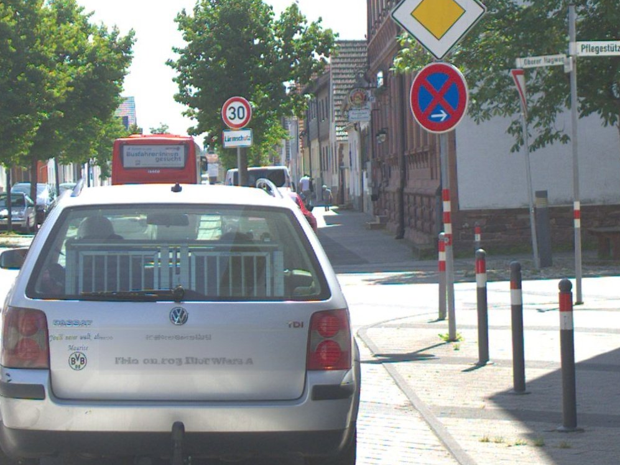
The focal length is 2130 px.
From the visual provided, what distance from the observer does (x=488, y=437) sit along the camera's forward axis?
12.0 metres

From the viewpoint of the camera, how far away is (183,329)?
897 cm

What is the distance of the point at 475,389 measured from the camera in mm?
14617

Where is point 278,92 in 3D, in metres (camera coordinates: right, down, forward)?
(-0.60, -2.73, 41.73)

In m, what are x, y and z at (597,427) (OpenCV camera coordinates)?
(1.63, 1.10, 12.21)

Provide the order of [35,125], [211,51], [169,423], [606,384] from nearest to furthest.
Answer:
[169,423]
[606,384]
[211,51]
[35,125]

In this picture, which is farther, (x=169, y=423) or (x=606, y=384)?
(x=606, y=384)

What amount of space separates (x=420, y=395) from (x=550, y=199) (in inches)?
1031

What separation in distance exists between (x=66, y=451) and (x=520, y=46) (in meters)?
24.2

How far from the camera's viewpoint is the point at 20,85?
6364 cm

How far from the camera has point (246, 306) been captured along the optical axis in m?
9.09

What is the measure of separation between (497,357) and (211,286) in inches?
342

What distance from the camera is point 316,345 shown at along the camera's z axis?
9.07m

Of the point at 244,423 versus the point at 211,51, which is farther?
the point at 211,51

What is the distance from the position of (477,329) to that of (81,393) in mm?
10679

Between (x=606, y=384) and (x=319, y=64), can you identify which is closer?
(x=606, y=384)

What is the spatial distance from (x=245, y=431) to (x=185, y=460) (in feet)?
0.91

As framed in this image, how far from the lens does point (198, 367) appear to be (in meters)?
8.98

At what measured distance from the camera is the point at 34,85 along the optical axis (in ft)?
213

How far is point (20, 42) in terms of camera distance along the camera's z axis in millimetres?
62779

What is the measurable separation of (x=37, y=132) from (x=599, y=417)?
52.8m

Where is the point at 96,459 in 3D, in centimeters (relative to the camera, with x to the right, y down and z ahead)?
(-90, 94, 890)

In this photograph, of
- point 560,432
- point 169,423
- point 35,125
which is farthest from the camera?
point 35,125
